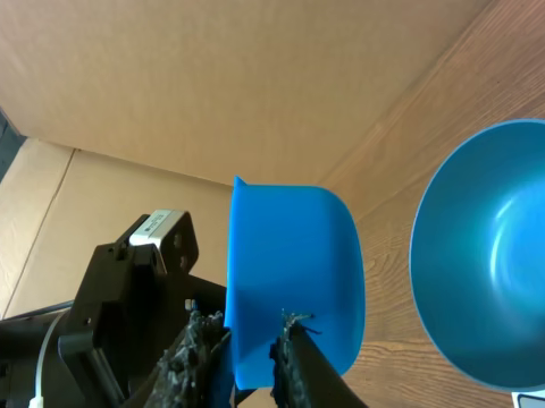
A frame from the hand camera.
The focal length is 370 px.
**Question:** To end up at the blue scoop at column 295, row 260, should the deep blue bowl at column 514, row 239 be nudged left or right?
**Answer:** left

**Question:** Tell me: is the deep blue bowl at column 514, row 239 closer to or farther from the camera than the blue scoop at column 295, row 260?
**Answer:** farther

